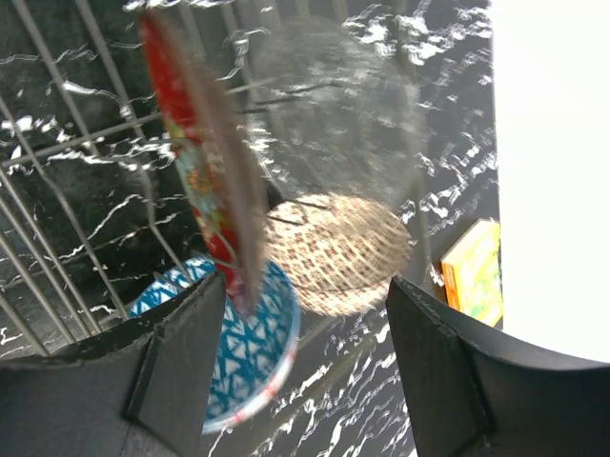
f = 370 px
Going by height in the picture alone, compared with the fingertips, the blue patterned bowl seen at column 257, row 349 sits lower.
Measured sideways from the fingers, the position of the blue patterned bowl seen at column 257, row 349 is 0.03 meters left.
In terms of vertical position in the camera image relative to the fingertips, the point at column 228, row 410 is further down.
